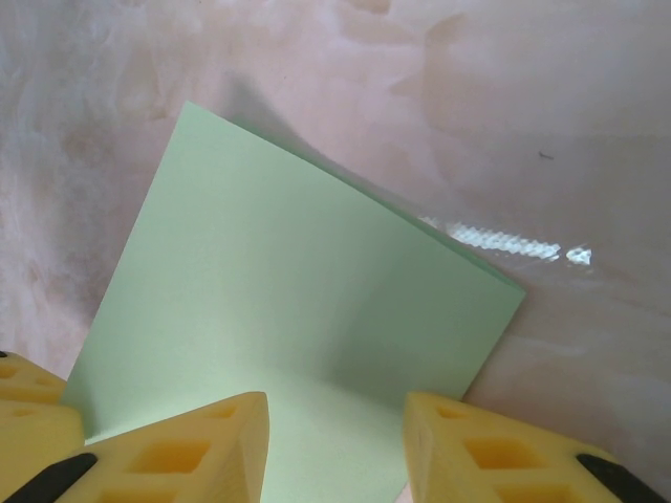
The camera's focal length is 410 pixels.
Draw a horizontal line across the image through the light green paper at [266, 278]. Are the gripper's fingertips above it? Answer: no
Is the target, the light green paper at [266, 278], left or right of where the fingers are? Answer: left
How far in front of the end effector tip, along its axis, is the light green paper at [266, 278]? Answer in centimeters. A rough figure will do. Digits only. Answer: 2
